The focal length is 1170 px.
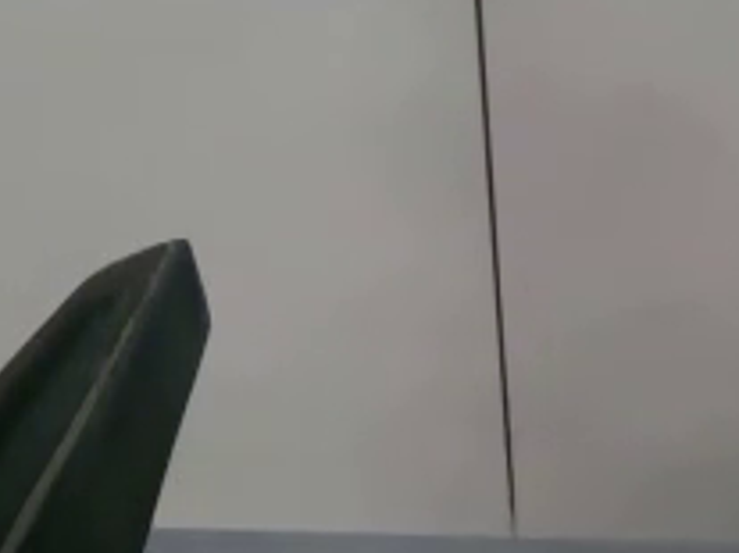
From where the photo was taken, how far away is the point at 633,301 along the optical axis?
1.937 feet

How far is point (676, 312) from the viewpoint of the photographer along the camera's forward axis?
23.23 inches

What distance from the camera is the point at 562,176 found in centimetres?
54.4

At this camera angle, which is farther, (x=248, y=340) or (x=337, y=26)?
(x=248, y=340)

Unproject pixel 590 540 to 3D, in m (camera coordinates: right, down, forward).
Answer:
(0.140, 0.167, 0.722)

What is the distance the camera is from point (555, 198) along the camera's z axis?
55.4cm

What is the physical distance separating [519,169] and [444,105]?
1.91 inches

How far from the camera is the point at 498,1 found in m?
0.490

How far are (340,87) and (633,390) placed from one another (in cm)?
23.8

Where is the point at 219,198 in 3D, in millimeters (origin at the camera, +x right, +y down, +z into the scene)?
(-69, -37, 579)

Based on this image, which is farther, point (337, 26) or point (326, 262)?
point (326, 262)

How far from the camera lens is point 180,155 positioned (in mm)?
566

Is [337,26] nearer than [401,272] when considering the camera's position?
Yes

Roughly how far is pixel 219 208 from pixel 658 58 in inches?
8.77

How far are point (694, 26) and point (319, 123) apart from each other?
17.3cm

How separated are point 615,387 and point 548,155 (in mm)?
159

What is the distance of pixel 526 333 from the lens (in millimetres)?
613

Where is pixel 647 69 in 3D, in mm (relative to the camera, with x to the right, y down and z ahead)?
(122, -90, 500)

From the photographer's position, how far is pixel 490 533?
2.380 ft

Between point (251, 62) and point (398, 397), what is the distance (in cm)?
21.7

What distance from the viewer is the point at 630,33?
0.491m
